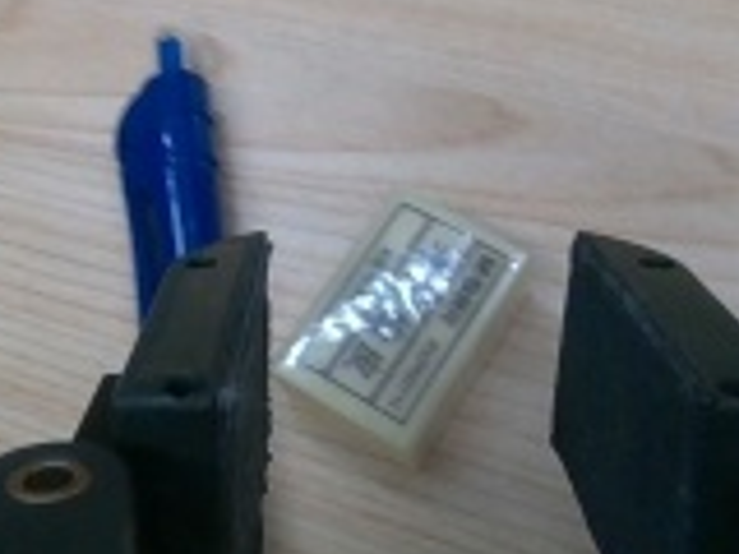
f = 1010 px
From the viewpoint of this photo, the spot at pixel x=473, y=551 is 13.3 centimeters away.
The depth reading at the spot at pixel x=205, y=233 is 14.8 centimeters.
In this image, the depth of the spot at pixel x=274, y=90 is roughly 16.7 centimeters.
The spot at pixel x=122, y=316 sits 15.3 centimeters from the camera.
